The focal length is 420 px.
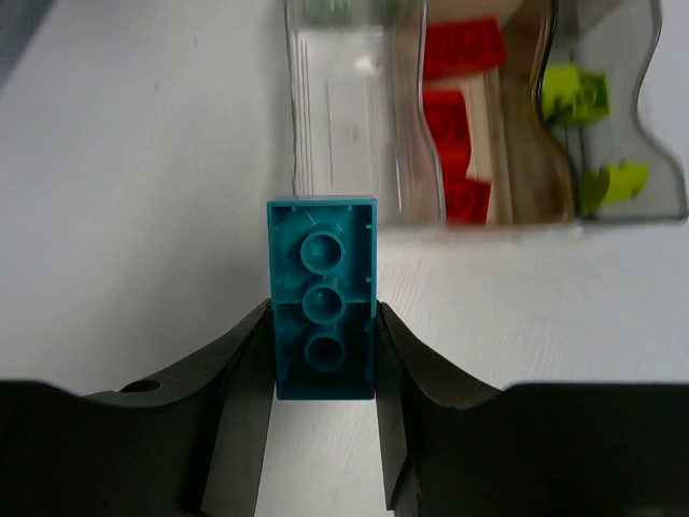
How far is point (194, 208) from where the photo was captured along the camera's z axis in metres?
0.27

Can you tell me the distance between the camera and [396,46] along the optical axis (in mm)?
295

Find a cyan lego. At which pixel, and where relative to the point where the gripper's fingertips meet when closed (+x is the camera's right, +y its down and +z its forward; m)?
(322, 311), offset (-0.001, -0.002, -0.020)

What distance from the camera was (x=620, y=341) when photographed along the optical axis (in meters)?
0.30

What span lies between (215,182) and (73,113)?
0.321 ft

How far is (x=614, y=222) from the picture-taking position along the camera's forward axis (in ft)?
0.91

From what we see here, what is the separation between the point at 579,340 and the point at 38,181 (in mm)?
375

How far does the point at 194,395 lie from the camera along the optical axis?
7.0cm

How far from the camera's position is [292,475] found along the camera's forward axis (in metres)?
0.26

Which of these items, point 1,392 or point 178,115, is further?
point 178,115

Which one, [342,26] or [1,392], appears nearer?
[1,392]

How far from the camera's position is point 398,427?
79 millimetres

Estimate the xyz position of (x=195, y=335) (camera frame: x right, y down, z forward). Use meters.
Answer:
(-0.093, 0.044, 0.262)

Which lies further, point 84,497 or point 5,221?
point 5,221

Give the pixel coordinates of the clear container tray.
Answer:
[431,221]

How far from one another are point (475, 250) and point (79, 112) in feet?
0.90

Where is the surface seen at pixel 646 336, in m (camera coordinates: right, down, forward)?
(0.222, 0.053, 0.307)

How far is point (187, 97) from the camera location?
0.28 metres

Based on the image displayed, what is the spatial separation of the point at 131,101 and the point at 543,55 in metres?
0.26
